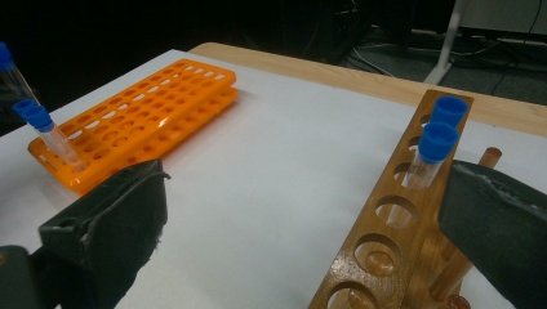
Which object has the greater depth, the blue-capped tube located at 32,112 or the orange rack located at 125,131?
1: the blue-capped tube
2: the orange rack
2: the orange rack
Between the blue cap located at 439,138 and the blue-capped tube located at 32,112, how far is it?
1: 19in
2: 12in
2: 12in
